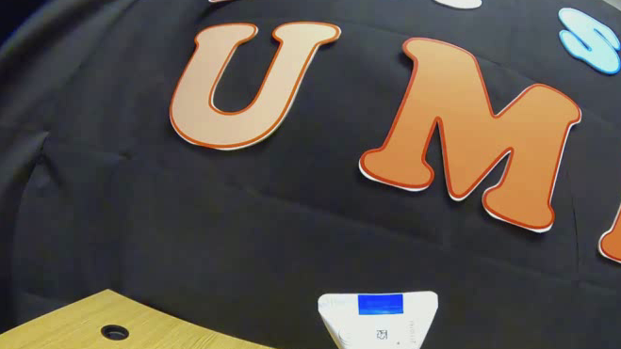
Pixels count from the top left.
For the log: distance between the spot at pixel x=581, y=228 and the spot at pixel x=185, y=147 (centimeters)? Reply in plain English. Straight-line distance, the spot at pixel x=581, y=228 to the spot at pixel x=185, y=147: 81.9 centimeters.
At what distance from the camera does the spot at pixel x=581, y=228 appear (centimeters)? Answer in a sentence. Relative to the camera, the spot at pixel x=581, y=228 sits at a depth of 41.9 centimeters.
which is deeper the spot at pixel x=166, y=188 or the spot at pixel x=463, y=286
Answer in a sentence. Out of the spot at pixel x=166, y=188 and the spot at pixel x=463, y=286, the one further from the camera is the spot at pixel x=166, y=188.
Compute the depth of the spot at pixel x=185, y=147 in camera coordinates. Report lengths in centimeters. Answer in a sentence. The depth of the spot at pixel x=185, y=147 is 56.2 centimeters.
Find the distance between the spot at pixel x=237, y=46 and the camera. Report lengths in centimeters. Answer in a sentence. The picture puts the spot at pixel x=237, y=46 at a depth of 56.1 centimeters.
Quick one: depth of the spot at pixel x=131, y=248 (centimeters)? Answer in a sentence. From the lens, the spot at pixel x=131, y=248 is about 57.2 centimeters away.
